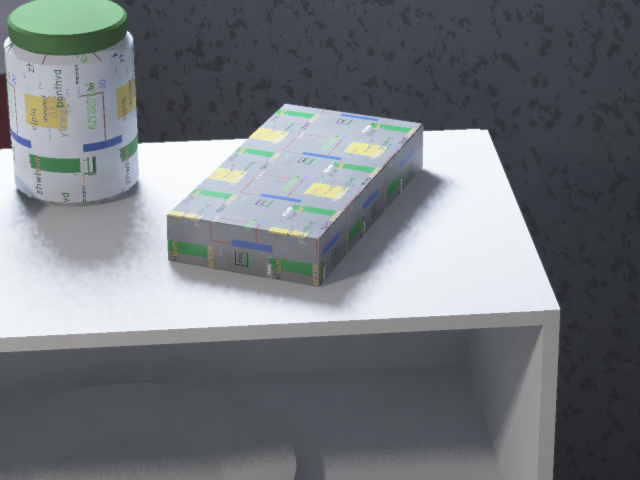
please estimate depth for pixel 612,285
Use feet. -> 6.1 feet
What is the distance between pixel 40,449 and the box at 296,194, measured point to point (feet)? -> 1.0 feet
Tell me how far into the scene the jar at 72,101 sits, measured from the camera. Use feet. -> 4.9 feet
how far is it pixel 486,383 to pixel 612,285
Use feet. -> 0.8 feet
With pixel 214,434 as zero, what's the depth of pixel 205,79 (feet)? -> 1.6 feet
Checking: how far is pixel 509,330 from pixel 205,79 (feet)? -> 2.2 feet
